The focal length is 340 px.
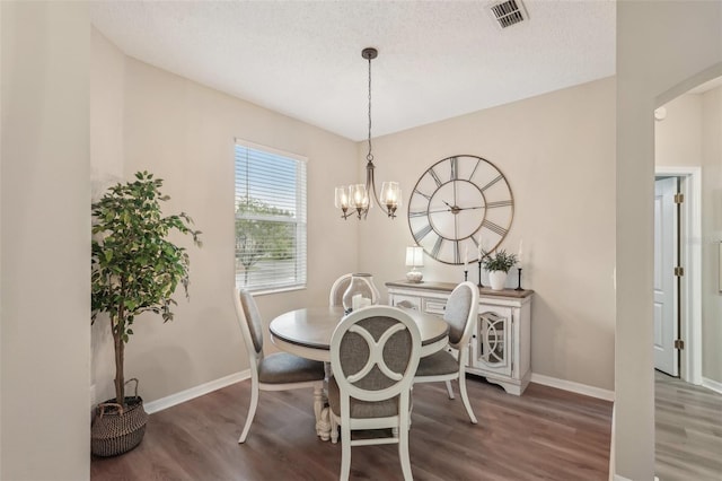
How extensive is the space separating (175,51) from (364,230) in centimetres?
286

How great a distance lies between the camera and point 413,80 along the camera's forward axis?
297cm

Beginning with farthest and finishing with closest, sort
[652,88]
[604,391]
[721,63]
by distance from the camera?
1. [604,391]
2. [652,88]
3. [721,63]

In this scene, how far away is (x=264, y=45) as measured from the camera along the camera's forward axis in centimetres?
243

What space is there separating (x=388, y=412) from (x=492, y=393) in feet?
5.25

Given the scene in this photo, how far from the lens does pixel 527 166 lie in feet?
10.9

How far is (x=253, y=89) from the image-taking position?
313 cm

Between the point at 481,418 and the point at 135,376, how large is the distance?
2.68m

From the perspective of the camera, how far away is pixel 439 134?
155 inches

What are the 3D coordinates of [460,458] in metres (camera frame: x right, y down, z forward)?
(0.62, 1.36, 2.08)

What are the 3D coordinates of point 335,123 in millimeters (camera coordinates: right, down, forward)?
(-306, -1407, 4039)

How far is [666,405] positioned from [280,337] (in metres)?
3.15

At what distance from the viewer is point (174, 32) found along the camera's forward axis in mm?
2287

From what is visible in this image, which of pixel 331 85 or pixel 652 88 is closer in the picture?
pixel 652 88

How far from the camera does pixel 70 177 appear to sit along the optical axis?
2.17ft

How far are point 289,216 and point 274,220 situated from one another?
207 millimetres

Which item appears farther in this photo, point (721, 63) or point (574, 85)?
point (574, 85)

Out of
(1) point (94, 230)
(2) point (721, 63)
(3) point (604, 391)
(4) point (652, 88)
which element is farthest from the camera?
(3) point (604, 391)

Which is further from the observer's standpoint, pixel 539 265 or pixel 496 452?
pixel 539 265

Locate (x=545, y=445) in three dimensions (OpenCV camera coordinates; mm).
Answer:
(1224, 1359, 2225)

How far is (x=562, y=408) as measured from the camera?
2729mm

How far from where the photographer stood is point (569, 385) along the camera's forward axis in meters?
3.06

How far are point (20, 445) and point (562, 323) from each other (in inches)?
140
